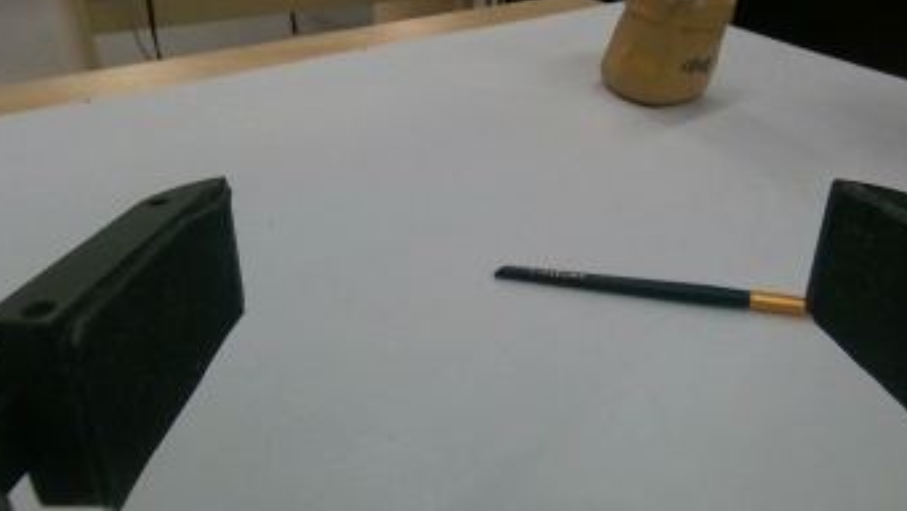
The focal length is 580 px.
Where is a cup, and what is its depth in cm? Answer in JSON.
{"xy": [663, 46], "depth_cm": 40.0}
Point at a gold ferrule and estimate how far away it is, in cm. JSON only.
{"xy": [777, 304], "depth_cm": 24.5}
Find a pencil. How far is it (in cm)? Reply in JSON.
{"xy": [684, 291], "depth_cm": 24.7}
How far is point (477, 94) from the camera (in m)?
0.414
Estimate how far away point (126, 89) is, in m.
0.414
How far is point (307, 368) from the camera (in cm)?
20.3
